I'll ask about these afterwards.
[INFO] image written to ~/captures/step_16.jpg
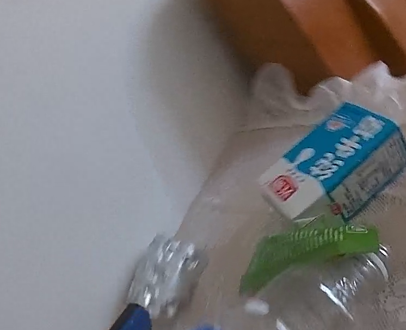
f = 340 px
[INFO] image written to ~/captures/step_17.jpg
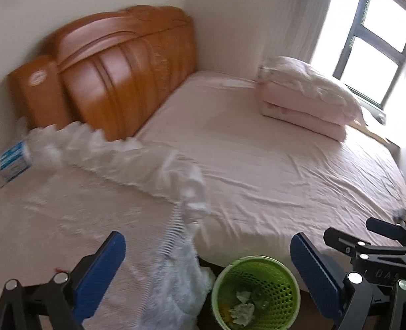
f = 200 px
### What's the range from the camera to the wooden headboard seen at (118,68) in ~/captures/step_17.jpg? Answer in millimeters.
About 707 mm

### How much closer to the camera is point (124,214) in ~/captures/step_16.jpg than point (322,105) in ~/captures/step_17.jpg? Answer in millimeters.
725 mm

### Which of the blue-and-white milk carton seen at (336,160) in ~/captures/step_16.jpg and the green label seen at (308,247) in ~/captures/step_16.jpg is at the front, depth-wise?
The green label

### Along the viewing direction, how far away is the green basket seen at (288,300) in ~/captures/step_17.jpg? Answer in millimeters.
About 507 mm

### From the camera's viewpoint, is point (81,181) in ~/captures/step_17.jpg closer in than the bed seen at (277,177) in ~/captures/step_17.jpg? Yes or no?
Yes

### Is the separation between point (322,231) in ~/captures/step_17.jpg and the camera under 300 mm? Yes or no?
No

